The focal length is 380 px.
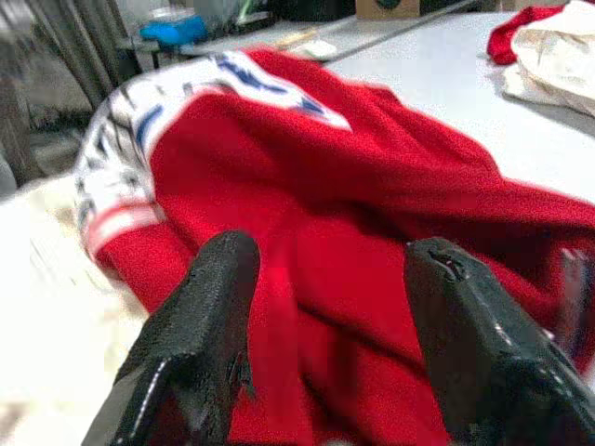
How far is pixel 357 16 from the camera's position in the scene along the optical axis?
1015 mm

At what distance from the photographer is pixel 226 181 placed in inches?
6.37

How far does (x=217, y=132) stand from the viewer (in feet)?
0.505

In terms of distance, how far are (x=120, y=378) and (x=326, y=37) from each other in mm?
950

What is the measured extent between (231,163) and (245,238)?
0.070 meters

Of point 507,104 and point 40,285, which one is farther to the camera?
point 507,104

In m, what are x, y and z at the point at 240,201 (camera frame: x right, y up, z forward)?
(-0.026, 0.009, 0.162)

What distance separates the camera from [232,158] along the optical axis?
0.157 metres

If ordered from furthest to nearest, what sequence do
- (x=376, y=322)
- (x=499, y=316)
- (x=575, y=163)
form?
(x=575, y=163) → (x=376, y=322) → (x=499, y=316)

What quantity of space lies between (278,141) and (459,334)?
0.104 meters

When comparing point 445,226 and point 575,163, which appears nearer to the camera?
point 445,226

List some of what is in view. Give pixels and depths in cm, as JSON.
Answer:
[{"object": "red shirt", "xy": [372, 186], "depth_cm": 14.6}]

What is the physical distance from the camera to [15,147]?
1.038 meters

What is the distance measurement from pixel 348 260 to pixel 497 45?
21.71 inches

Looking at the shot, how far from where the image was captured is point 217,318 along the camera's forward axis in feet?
0.213

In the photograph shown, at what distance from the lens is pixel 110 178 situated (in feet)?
0.619

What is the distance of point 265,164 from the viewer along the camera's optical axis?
0.157 meters

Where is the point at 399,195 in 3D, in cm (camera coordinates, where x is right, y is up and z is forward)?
(3.8, 1.0, 14.4)
